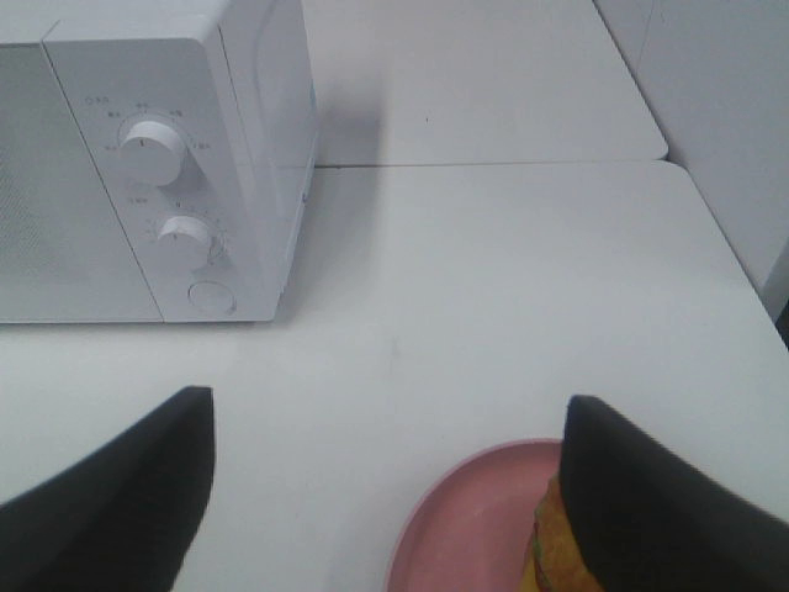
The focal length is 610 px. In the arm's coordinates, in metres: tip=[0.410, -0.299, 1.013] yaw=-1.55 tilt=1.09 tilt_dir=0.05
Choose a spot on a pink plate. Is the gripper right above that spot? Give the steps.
Pink plate: at (464, 539)
Spot straight below the gripper: below the image
Gap right in the image ≈ 0.034 m
Gap up in the image ≈ 0.071 m
Image right, in the arm's axes = (cos(yaw), sin(yaw)) = (cos(-1.55), sin(-1.55)) = (0.021, -1.000)
Image up, in the arm's axes = (-sin(yaw), cos(yaw)) = (1.000, 0.021)
Move = gap right × image right + gap up × image up = 0.034 × (0.021, -1.000) + 0.071 × (1.000, 0.021) = (0.072, -0.033) m
New position = tip + move = (0.410, -0.299) + (0.072, -0.033) = (0.482, -0.332) m
Length of the move = √(0.072² + (-0.033)²) = 0.079 m
Lined up (within 0.02 m)? 0.079 ≥ 0.02, so no
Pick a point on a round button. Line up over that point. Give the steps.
Round button: at (152, 151)
Spot straight below the gripper: below the image
Gap right in the image ≈ -0.149 m
Gap up in the image ≈ 0.250 m
Image right, in the arm's axes = (cos(yaw), sin(yaw)) = (cos(-1.55), sin(-1.55)) = (0.021, -1.000)
Image up, in the arm's axes = (-sin(yaw), cos(yaw)) = (1.000, 0.021)
Move = gap right × image right + gap up × image up = -0.149 × (0.021, -1.000) + 0.250 × (1.000, 0.021) = (0.247, 0.154) m
New position = tip + move = (0.410, -0.299) + (0.247, 0.154) = (0.657, -0.145) m
Length of the move = √(0.247² + 0.154²) = 0.291 m
Already lined up (within 0.02 m)? 0.291 ≥ 0.02, so no
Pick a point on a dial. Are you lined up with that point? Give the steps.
Dial: at (188, 241)
Spot straight below the gripper: below the image
Gap right in the image ≈ -0.145 m
Gap up in the image ≈ 0.243 m
Image right, in the arm's axes = (cos(yaw), sin(yaw)) = (cos(-1.55), sin(-1.55)) = (0.021, -1.000)
Image up, in the arm's axes = (-sin(yaw), cos(yaw)) = (1.000, 0.021)
Move = gap right × image right + gap up × image up = -0.145 × (0.021, -1.000) + 0.243 × (1.000, 0.021) = (0.240, 0.150) m
New position = tip + move = (0.410, -0.299) + (0.240, 0.150) = (0.650, -0.149) m
Length of the move = √(0.240² + 0.150²) = 0.283 m
Lined up (within 0.02 m)? 0.283 ≥ 0.02, so no
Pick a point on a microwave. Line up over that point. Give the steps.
Microwave: at (160, 120)
Spot straight below the gripper: below the image
Gap right in the image ≈ -0.144 m
Gap up in the image ≈ 0.266 m
Image right, in the arm's axes = (cos(yaw), sin(yaw)) = (cos(-1.55), sin(-1.55)) = (0.021, -1.000)
Image up, in the arm's axes = (-sin(yaw), cos(yaw)) = (1.000, 0.021)
Move = gap right × image right + gap up × image up = -0.144 × (0.021, -1.000) + 0.266 × (1.000, 0.021) = (0.263, 0.150) m
New position = tip + move = (0.410, -0.299) + (0.263, 0.150) = (0.673, -0.149) m
Length of the move = √(0.263² + 0.150²) = 0.303 m
Already lined up (within 0.02 m)? 0.303 ≥ 0.02, so no
